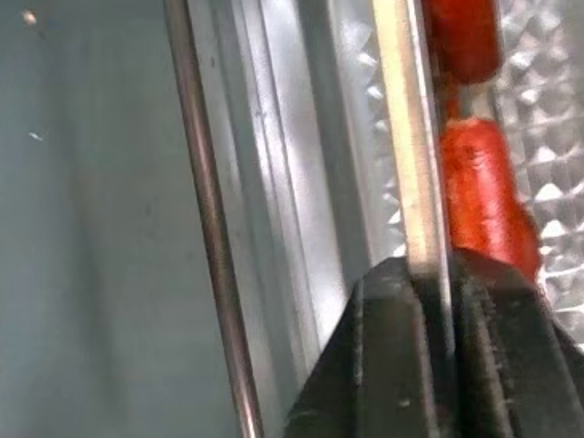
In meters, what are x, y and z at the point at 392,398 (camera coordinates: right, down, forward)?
(0.010, 0.018, 0.061)

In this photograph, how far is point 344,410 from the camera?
64mm

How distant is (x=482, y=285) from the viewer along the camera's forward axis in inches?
2.85

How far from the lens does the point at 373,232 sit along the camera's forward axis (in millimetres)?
277

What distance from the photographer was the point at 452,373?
73mm

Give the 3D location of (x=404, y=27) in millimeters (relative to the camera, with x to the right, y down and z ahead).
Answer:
(14, -23, 76)

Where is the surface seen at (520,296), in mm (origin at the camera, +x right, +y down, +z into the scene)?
(26, 9, 70)

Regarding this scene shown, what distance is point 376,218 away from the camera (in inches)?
10.88

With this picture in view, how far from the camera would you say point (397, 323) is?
0.069 m

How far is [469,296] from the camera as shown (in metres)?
0.072

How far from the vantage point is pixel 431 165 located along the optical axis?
0.078m

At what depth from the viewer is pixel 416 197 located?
0.078 meters

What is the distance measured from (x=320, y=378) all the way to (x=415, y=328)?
0.038 feet
